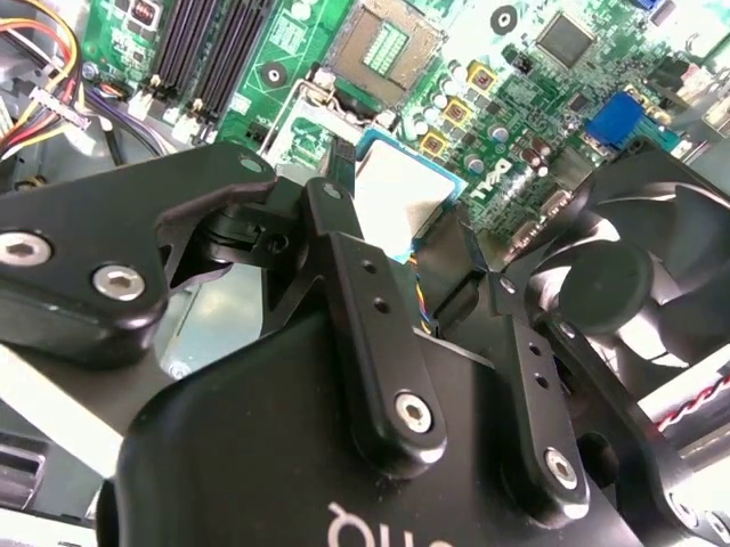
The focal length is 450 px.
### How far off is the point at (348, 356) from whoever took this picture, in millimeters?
74 mm from the camera.

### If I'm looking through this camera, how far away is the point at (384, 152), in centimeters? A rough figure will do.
Roughly 14 cm.

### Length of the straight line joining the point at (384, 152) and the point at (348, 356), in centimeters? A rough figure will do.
Estimated: 9 cm.

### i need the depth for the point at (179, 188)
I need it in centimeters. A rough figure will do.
Around 9 cm.

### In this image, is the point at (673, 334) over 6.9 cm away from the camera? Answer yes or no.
Yes

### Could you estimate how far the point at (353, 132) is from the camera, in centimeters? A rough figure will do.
About 22 cm.

